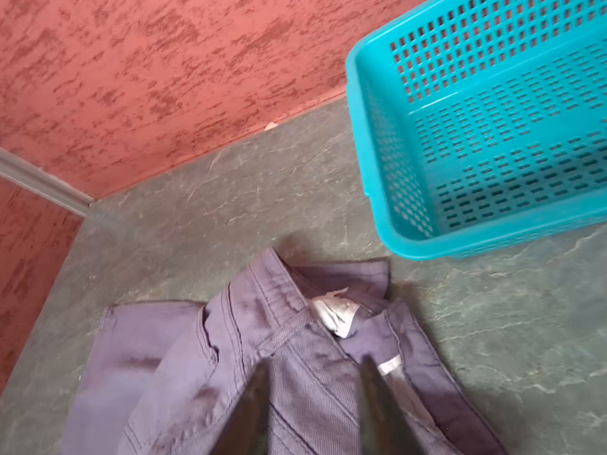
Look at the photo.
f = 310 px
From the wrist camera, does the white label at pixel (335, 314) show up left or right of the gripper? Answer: right
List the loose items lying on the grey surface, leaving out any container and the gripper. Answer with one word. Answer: Clothing
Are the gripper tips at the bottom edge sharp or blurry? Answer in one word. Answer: Blurry
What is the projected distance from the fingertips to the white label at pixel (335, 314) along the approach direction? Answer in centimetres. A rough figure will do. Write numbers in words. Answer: fourteen centimetres
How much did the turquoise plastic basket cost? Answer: The photo can't show what the basket cost.
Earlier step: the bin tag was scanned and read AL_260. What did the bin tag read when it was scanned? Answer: The bin tag read AL_260.
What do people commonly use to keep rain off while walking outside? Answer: An umbrella or raincoat
